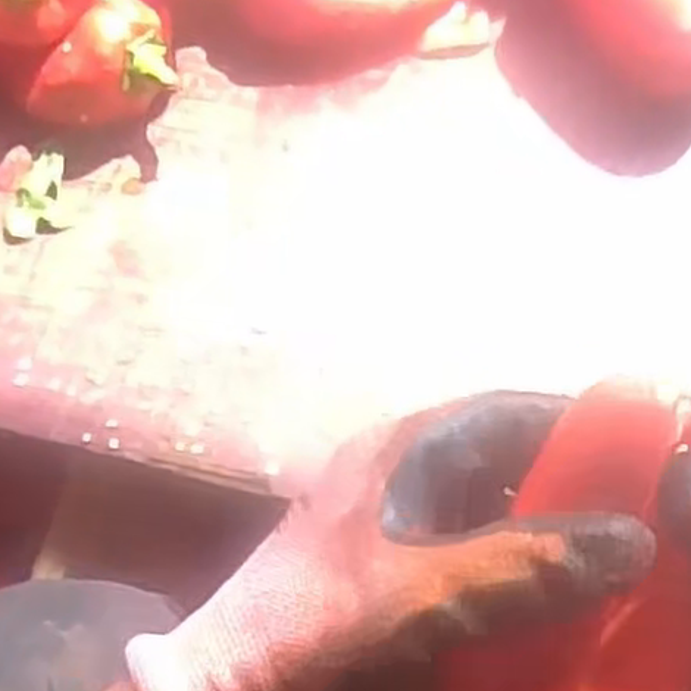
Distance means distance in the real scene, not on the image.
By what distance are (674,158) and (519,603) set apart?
0.328 meters

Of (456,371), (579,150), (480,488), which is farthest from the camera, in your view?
(579,150)

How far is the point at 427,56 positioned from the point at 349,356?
0.609 ft

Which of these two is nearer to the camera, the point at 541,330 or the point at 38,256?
the point at 541,330

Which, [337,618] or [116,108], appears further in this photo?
[116,108]

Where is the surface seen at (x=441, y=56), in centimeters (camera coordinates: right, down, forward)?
(5.2, -15.6, 56.5)

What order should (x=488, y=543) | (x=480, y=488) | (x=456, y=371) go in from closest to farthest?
(x=488, y=543)
(x=480, y=488)
(x=456, y=371)

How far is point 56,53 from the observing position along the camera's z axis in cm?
53.1

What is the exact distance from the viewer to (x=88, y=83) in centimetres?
52.3

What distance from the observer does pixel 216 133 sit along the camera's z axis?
557mm

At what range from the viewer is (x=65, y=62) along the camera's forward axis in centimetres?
52.3

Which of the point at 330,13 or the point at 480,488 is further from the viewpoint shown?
the point at 330,13

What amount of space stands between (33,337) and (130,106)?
131 mm

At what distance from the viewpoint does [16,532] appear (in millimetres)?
582

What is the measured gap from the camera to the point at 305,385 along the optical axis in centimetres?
47.4

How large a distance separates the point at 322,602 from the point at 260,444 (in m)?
0.199

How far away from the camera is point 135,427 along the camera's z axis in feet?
1.552

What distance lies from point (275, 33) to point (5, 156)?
158mm

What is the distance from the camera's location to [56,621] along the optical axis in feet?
1.137

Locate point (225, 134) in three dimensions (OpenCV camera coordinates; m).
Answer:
(-0.063, -0.111, 0.557)

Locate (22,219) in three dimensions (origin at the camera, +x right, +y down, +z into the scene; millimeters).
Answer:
(-162, -63, 536)

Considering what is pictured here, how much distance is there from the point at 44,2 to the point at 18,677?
13.46 inches

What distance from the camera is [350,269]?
50.5 cm
